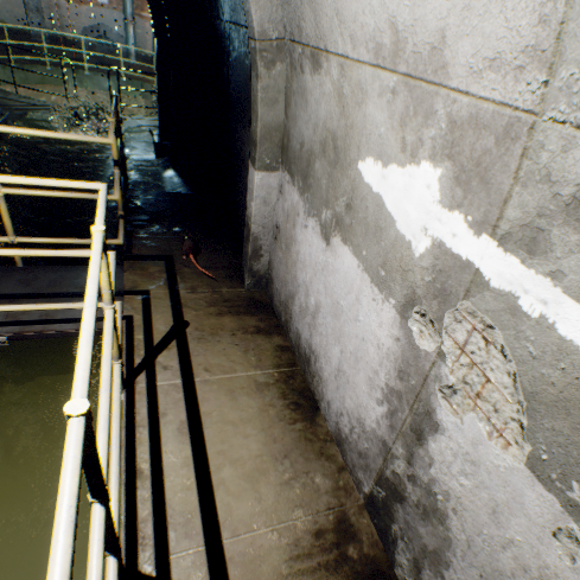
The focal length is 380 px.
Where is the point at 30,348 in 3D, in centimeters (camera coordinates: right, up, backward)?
(-282, -66, -434)

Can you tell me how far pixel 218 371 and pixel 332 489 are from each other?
1.30 meters

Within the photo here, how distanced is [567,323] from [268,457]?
6.62 feet

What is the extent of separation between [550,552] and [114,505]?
6.19 ft

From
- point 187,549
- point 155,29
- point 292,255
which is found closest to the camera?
point 187,549

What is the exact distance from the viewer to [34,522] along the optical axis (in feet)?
9.35

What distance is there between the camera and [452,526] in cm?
155

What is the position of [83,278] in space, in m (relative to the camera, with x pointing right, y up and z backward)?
(-2.01, 0.09, -3.93)

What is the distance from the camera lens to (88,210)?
24.3 feet

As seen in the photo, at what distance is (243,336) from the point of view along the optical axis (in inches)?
139

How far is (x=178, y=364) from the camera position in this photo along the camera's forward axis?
3.10m

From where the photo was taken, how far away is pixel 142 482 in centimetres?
224

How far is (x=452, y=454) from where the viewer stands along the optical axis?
1.54m

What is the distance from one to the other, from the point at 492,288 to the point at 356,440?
147 cm

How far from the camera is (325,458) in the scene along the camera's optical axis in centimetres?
254

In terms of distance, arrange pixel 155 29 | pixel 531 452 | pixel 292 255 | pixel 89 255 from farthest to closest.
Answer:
pixel 155 29, pixel 292 255, pixel 89 255, pixel 531 452

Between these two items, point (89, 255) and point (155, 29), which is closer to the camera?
point (89, 255)

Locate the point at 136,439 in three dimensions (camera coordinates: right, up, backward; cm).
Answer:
(-99, -99, -248)

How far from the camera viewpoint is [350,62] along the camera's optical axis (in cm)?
213

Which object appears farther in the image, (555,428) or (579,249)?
(555,428)

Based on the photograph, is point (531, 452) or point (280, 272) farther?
point (280, 272)

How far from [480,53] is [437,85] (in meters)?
0.24

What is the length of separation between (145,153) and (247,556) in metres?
10.2
